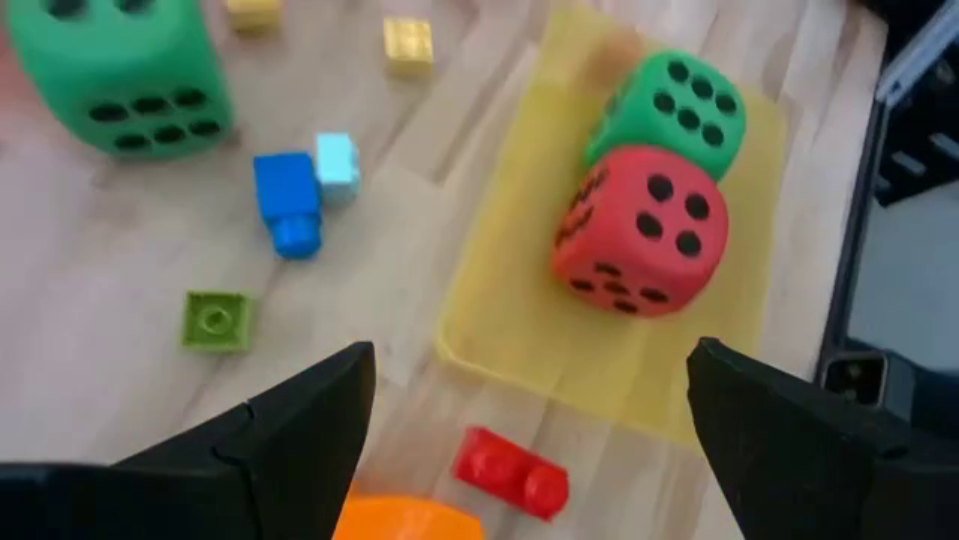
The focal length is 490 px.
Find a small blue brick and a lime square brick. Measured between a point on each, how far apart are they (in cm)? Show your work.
Small blue brick: at (288, 194), depth ≈ 27.8 cm
Lime square brick: at (218, 314), depth ≈ 26.5 cm
Gap across the image ≈ 7.6 cm
Depth gap = 27.8 - 26.5 = 1.3 cm
Total distance = sqrt(gap across the image^2 + depth gap^2) = sqrt(7.6^2 + 1.3^2) = 7.7 cm
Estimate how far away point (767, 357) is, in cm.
36.6
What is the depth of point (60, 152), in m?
0.283
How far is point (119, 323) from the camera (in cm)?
26.8
